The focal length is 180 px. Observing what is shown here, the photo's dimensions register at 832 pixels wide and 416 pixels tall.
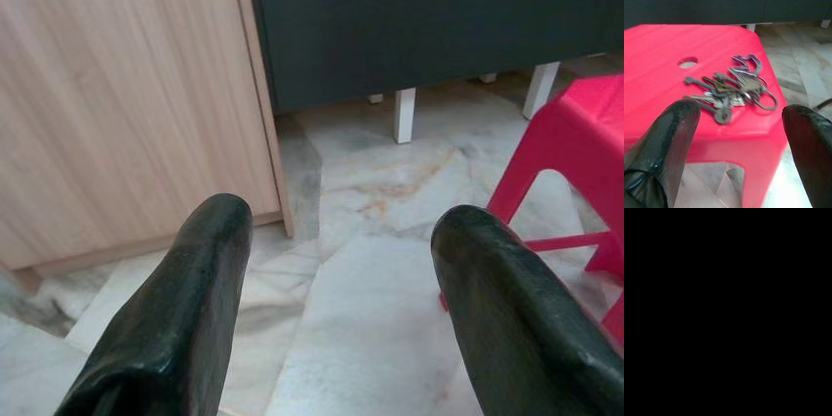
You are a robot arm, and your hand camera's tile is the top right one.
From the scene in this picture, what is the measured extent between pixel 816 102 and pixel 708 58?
0.745 m

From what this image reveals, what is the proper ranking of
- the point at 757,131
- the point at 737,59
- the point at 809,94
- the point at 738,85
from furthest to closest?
the point at 809,94, the point at 737,59, the point at 738,85, the point at 757,131

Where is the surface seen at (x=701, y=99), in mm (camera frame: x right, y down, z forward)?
(-32, -5, 210)

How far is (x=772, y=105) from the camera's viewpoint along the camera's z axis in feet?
0.690

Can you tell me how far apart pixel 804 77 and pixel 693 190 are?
79.0 cm

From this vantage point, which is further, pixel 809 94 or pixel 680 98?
pixel 809 94

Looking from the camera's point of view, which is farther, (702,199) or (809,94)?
(809,94)

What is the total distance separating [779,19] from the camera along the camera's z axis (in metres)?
0.887

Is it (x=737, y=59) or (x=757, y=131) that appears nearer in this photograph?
(x=757, y=131)

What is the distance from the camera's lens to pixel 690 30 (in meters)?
0.330

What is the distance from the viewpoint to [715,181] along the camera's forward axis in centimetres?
59.1

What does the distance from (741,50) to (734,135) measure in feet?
0.533

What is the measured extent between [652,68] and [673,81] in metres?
0.042

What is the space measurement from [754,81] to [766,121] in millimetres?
56

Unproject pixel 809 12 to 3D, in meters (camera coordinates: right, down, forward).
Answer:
(0.421, -0.472, 0.896)

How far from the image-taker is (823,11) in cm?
91.1

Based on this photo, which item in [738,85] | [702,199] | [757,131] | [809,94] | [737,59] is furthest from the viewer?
[809,94]

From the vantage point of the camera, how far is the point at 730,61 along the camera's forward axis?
265mm

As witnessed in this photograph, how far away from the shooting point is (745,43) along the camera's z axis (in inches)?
12.09

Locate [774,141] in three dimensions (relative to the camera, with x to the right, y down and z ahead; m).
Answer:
(0.053, 0.042, 0.197)

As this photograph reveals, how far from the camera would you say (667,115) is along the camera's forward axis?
7.2cm

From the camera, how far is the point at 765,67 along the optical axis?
26.0 cm

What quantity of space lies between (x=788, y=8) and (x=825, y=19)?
255 mm
